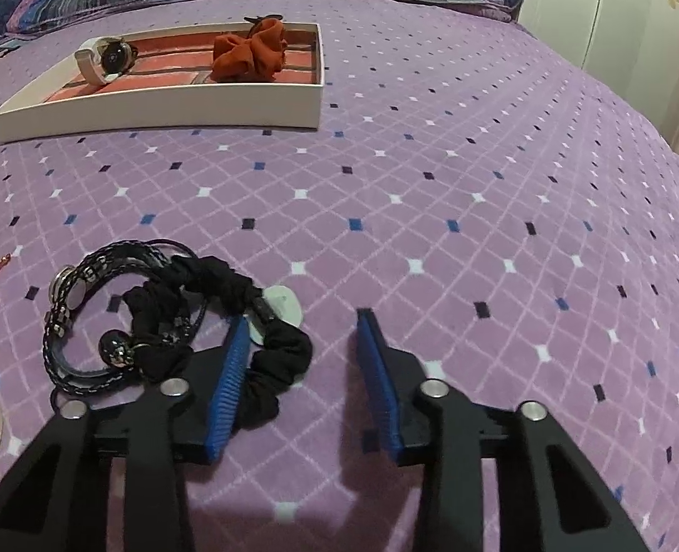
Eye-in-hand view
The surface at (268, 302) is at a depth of 123 millimetres.
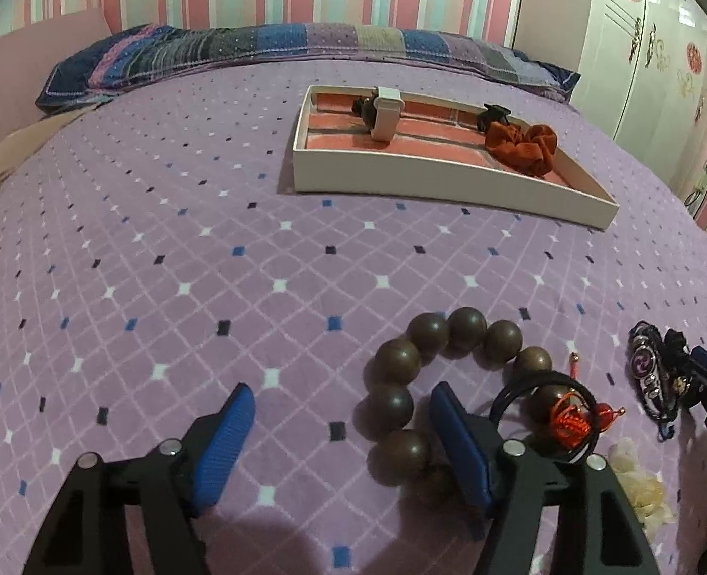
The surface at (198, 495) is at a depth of 56 millimetres.
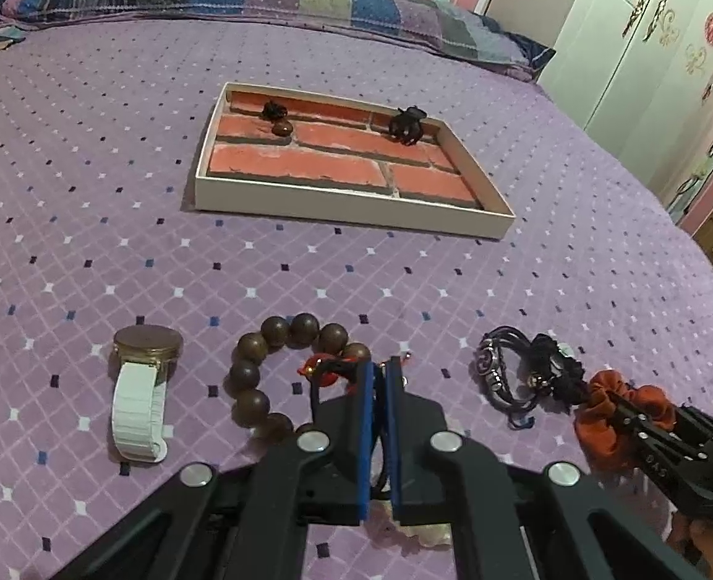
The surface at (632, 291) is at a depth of 414 millimetres.
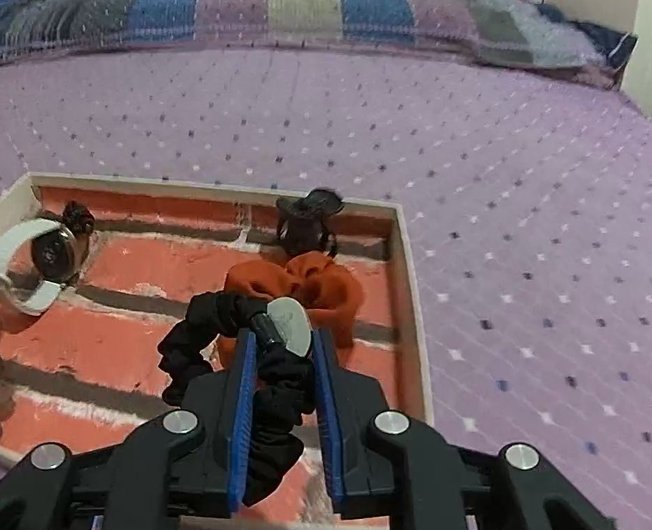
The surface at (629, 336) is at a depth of 276 millimetres.
